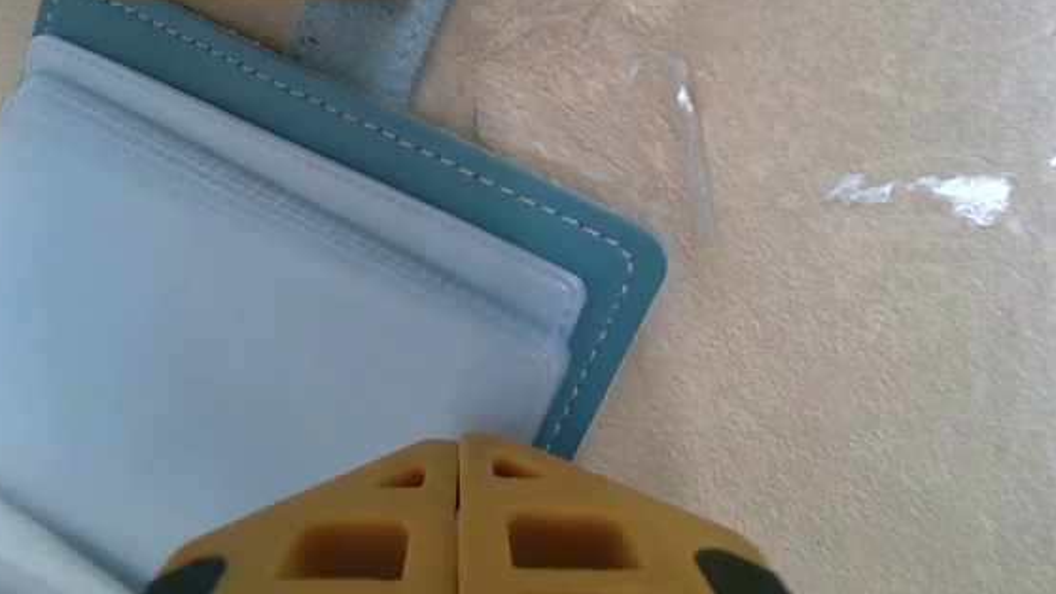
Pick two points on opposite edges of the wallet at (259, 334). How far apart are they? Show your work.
Physical size ≈ 8.0 cm
Edges: (144, 582), (368, 102)
Size in the image = sqrt((368 - 144)^2 + (582 - 102)^2) = 530 px
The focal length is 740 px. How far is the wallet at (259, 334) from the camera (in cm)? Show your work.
Depth = focal length * physical size / size in the image = 740 * 8.0 / 530 = 11.2 cm
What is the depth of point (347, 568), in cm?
7.4
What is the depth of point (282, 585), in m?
0.060
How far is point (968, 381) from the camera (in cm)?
8.7
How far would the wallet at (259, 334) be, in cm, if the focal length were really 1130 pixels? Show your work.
Depth = focal length * physical size / size in the image = 1130 * 8.0 / 530 = 17.1 cm
